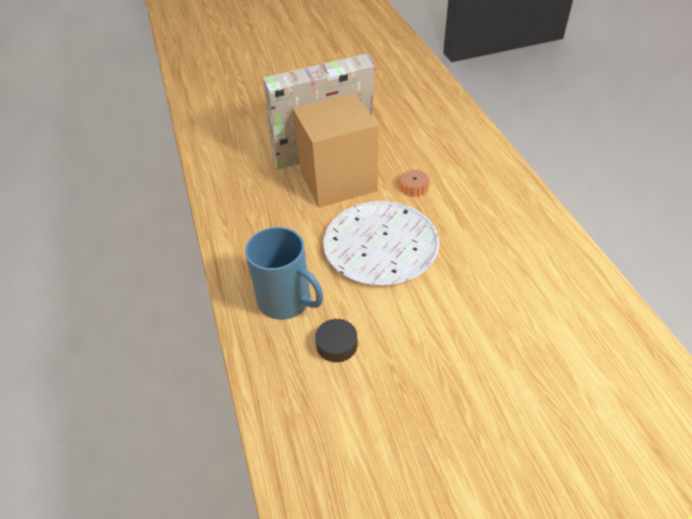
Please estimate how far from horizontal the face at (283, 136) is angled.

approx. 80°

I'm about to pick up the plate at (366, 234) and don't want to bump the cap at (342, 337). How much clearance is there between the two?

approx. 7.6 cm

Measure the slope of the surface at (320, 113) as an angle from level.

approx. 0°

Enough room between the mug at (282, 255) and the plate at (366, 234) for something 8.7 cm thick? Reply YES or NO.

NO

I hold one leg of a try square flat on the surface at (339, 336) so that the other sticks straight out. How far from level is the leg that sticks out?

approx. 90°

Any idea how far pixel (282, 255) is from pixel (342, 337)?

approx. 15.1 cm

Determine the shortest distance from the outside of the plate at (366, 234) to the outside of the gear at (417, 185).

approx. 3.3 cm

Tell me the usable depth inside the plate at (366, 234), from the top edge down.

approx. 1.0 cm

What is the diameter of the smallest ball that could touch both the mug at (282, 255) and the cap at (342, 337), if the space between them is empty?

approx. 2.1 cm

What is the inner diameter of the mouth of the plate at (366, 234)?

approx. 16.9 cm

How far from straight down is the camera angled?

approx. 42°

